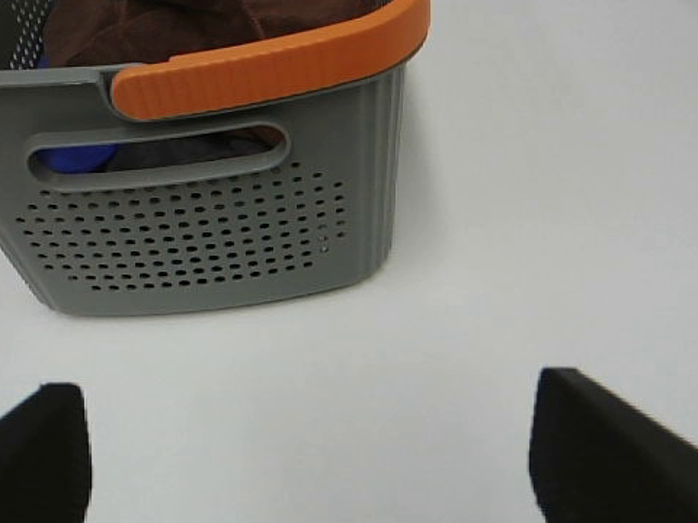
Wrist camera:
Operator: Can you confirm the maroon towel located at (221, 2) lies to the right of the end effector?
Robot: No
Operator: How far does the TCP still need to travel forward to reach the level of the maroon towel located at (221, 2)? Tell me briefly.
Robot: Roughly 16.6 in.
